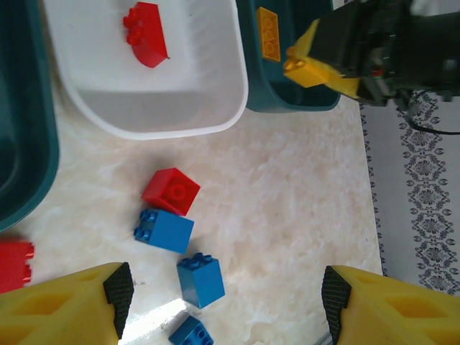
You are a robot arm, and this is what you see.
Down or up in the picture: which way must the blue lego at (x=200, y=276) go to end up at the dark teal oblong plastic tray at (x=29, y=150)? Up.
Measured against the dark teal oblong plastic tray at (x=29, y=150), does the blue lego at (x=200, y=276) sit left or right in the frame? Right.
So in this frame, is the gripper off to the right or the left of the blue brick at (x=192, y=333)? Right.
Looking at the photo, should the gripper move up or down to decrease its distance from the blue brick at (x=192, y=333)? Down.
